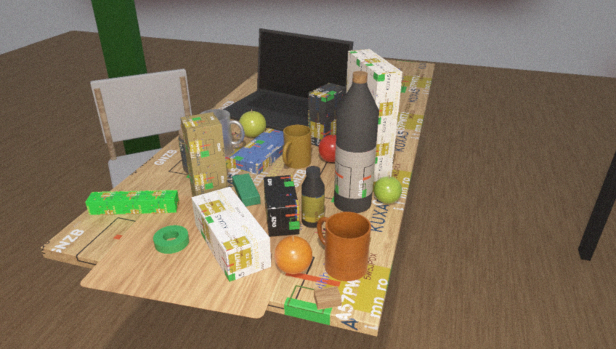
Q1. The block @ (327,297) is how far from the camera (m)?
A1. 0.80

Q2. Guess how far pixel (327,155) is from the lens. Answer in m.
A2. 1.21

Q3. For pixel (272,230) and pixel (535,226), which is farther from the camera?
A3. pixel (535,226)

